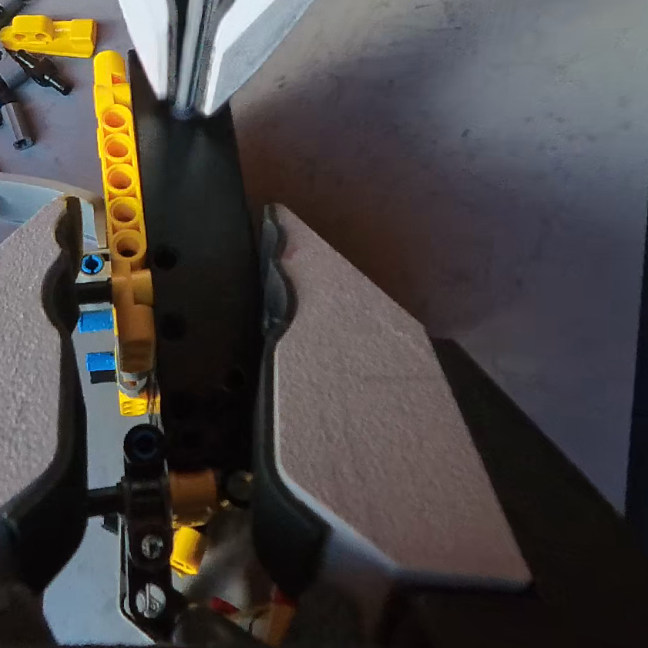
The yellow holed beam near (121, 167) sits 0.13 meters from the camera.
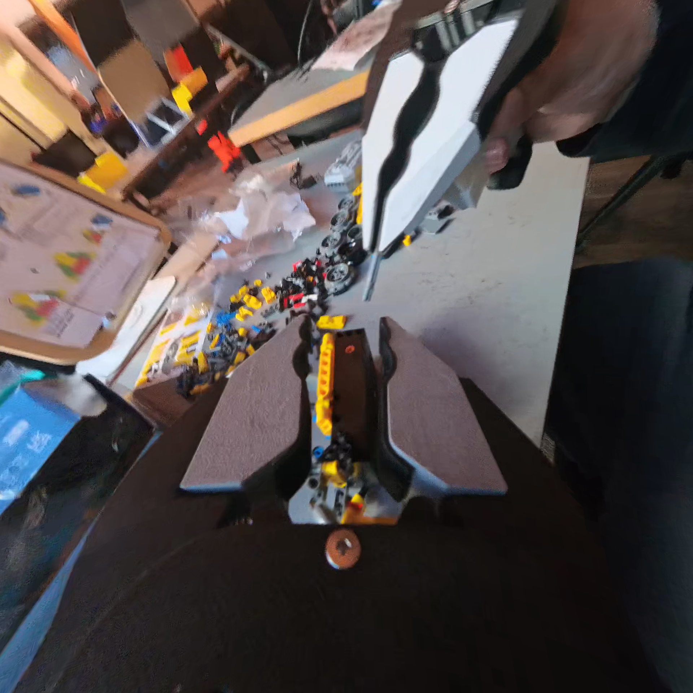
The axle near (371, 277) sits 0.16 meters from the camera.
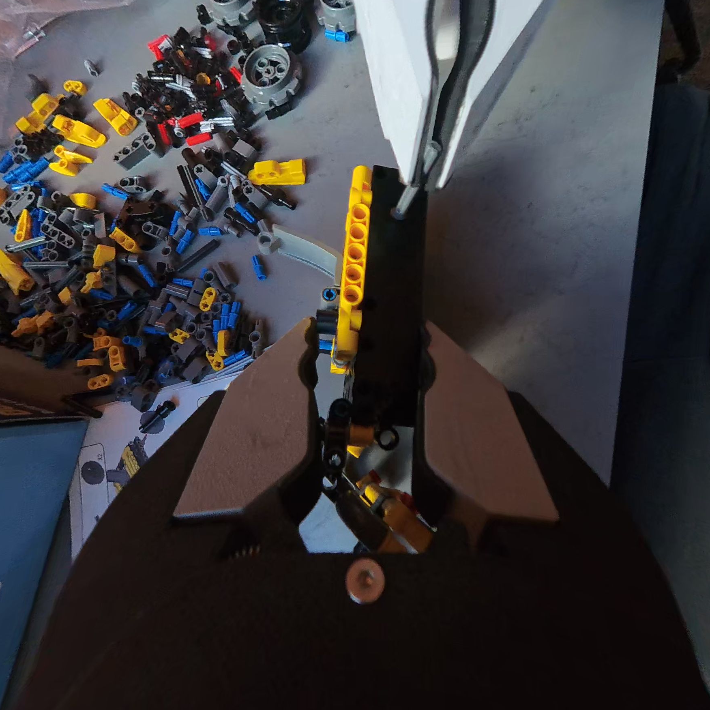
The thin grey axle near (407, 200) sits 0.12 meters from the camera.
